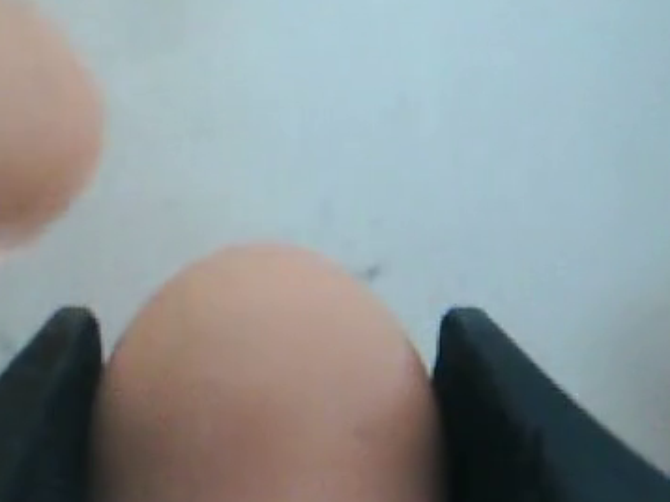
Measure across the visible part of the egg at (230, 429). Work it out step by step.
Physical size ≈ 3.8 cm
Endpoints: (94, 429), (438, 429)
Size in the image = 438 - 94 = 344 px
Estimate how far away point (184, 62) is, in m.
0.17
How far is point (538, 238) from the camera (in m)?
0.19
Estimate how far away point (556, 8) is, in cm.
19.3
